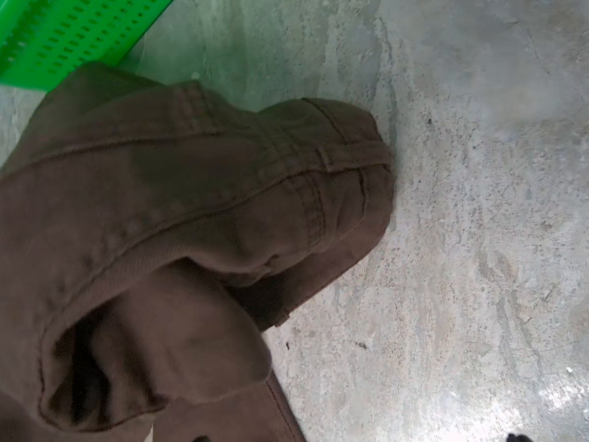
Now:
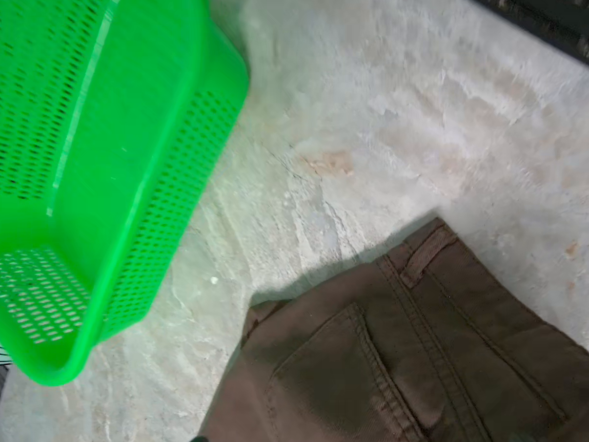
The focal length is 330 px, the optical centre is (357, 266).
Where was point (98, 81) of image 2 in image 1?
out of view
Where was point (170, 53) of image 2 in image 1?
out of view
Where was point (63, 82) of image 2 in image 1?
out of view
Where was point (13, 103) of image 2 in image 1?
out of view
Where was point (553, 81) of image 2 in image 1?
out of view
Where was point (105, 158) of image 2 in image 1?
out of view
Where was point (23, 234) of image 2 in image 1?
out of view
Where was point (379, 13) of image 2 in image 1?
out of view
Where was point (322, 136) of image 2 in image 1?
out of view
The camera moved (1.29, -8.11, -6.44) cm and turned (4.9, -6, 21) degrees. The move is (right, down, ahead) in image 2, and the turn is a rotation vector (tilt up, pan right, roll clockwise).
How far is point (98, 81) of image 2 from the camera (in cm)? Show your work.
Match in image 1: out of view, so can't triangulate
Depth by eye ≈ 36.6 cm
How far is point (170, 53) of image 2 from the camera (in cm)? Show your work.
Match in image 1: out of view, so can't triangulate
Depth by eye ≈ 33.0 cm
